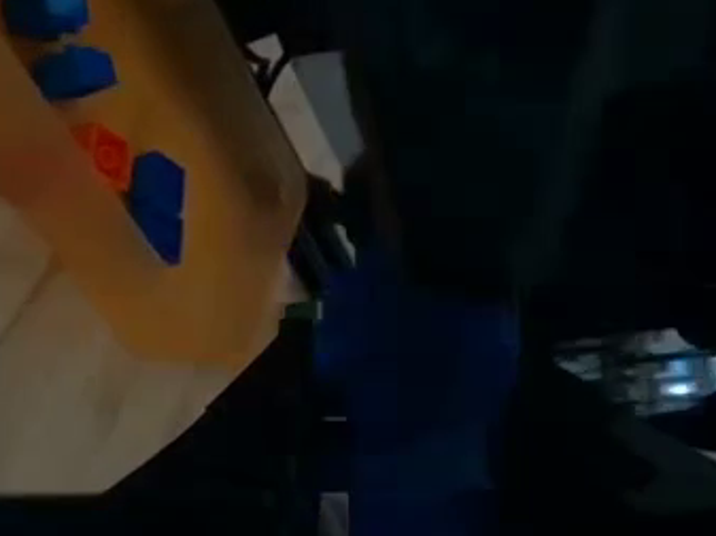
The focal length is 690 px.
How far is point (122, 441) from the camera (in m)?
0.407
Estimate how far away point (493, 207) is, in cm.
7.8
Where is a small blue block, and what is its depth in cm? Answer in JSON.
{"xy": [156, 173], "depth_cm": 44.4}
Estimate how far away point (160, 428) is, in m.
0.441
